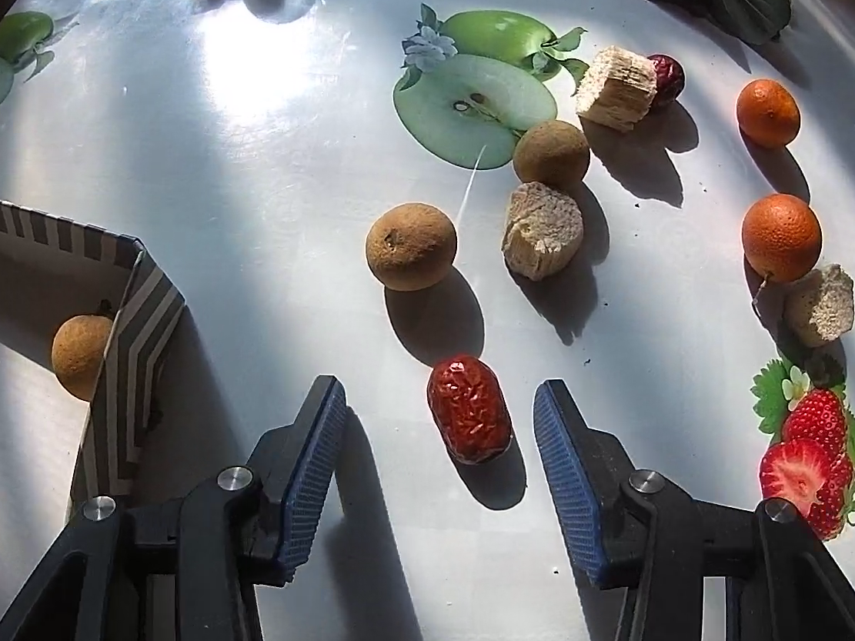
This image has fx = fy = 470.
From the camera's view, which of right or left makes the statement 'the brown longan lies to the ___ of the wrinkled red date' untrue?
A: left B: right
B

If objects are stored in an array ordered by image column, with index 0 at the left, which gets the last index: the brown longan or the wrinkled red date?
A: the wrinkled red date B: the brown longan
A

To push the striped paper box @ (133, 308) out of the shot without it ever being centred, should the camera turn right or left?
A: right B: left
A

